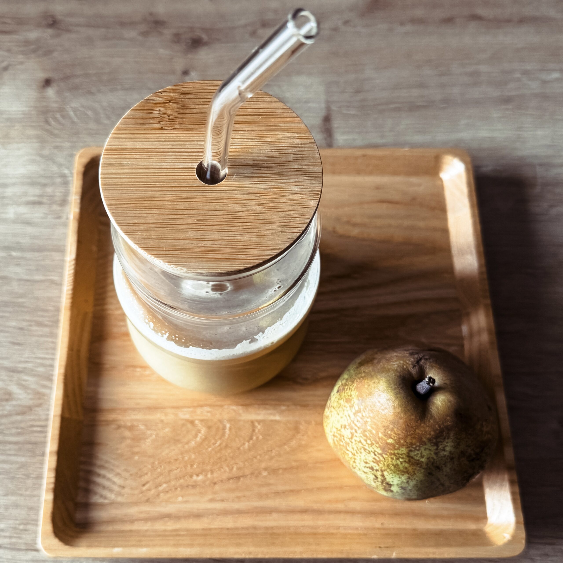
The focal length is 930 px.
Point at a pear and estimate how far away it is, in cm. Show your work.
Position in the image: (411, 421)
Opposite edges: (329, 399), (494, 445)
Apparent span = √((494 - 329)² + (445 - 399)²) = 171 px
True span ≈ 7.6 cm
Distance from the camera = focal length × true span / apparent span = 930 × 7.6 / 171 = 41.3 cm
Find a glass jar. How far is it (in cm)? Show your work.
Position in the image: (218, 315)
Opposite edges: (128, 320), (311, 307)
Apparent span = √((311 - 128)² + (320 - 307)²) = 183 px
True span ≈ 8.2 cm
Distance from the camera = focal length × true span / apparent span = 930 × 8.2 / 183 = 41.7 cm
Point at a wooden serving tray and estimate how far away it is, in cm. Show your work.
Position in the image: (274, 428)
Opposite edges: (44, 516), (483, 280)
Apparent span = √((483 - 44)² + (516 - 280)²) = 498 px
True span ≈ 24.7 cm
Distance from the camera = focal length × true span / apparent span = 930 × 24.7 / 498 = 46.1 cm
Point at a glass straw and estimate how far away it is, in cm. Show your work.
Position in the image: (249, 85)
Opposite edges: (196, 172), (304, 9)
Apparent span = √((304 - 196)² + (172 - 9)²) = 196 px
True span ≈ 6.9 cm
Distance from the camera = focal length × true span / apparent span = 930 × 6.9 / 196 = 32.7 cm
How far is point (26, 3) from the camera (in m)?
0.583
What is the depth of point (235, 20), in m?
0.585
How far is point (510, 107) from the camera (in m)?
0.573
